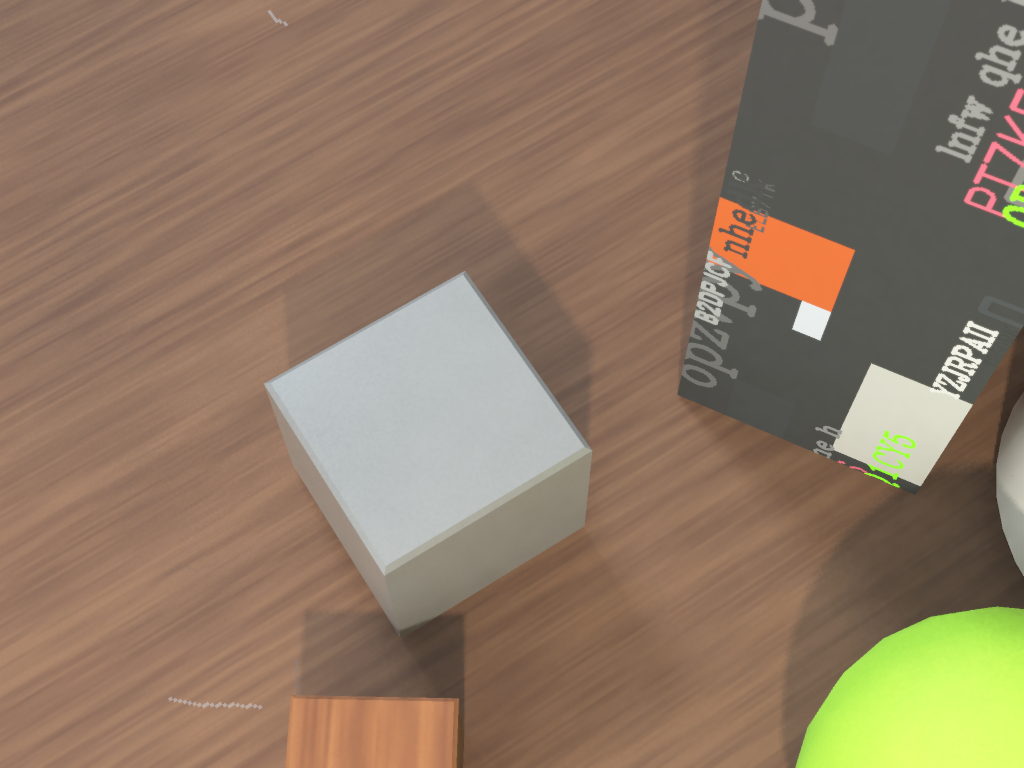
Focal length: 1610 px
the cube @ (433, 451) observed depth:
31.0 centimeters.
range to the spot at (127, 251):
38.1 centimeters.
the spot at (416, 617) distance to camera:
33.5 centimeters.
estimated depth of the spot at (291, 193):
38.8 centimeters.
